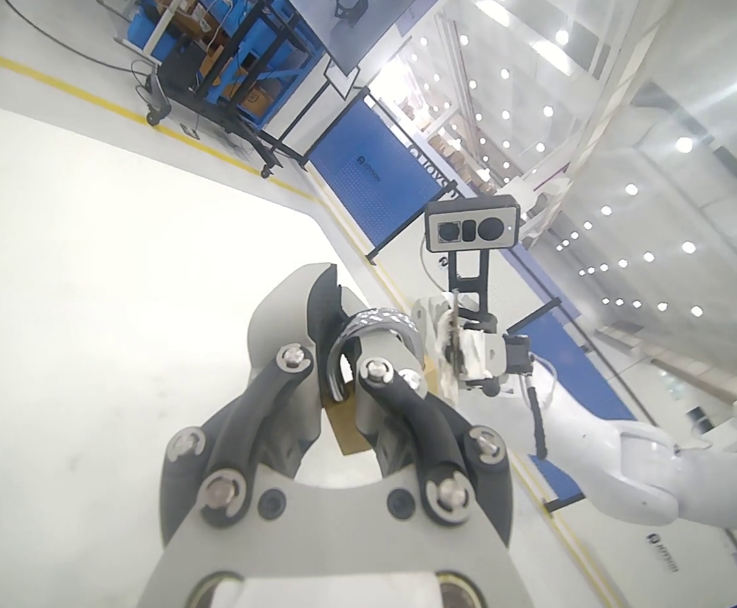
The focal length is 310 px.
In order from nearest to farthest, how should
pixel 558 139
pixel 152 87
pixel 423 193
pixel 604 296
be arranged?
pixel 152 87
pixel 423 193
pixel 558 139
pixel 604 296

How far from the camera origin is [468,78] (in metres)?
5.921

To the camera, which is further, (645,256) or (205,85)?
(645,256)

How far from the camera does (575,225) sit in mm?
6531

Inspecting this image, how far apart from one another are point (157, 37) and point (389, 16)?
1.861 m

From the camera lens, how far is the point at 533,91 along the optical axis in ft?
16.640

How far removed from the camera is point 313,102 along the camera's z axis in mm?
2871

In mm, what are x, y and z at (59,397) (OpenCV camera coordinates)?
(-206, 63, 183)

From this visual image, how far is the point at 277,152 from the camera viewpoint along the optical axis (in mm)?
3374

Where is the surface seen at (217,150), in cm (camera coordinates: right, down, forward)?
(-115.9, -118.0, 222.0)

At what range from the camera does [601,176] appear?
5.276 meters

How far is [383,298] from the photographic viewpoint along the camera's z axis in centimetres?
305.5

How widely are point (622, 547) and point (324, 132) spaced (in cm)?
533.0

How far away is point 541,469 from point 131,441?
3.645 meters

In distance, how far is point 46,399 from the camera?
0.177 metres

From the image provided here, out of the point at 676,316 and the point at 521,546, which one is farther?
the point at 676,316

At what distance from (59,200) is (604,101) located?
5.837 meters

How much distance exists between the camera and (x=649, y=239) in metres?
5.325

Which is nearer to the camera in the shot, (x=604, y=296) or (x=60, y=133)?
(x=60, y=133)

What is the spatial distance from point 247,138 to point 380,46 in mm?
1792

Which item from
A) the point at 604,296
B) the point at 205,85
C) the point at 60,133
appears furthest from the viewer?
the point at 604,296

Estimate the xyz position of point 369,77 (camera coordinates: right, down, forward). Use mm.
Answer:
(18, -2487, 3260)

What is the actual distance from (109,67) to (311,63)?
1654mm
